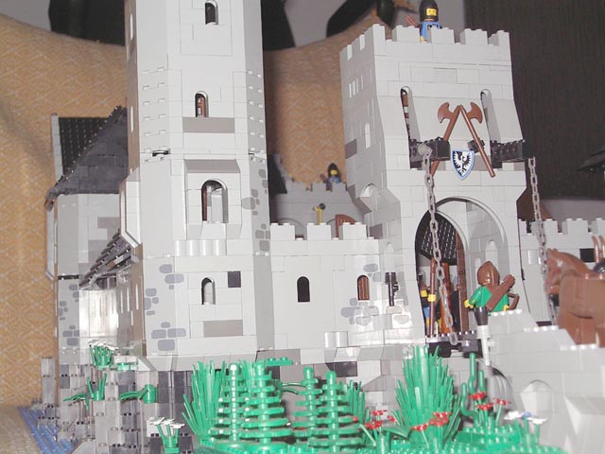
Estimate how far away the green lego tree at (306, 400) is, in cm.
52.7
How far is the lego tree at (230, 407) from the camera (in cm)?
50.8
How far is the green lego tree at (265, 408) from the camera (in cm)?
48.8
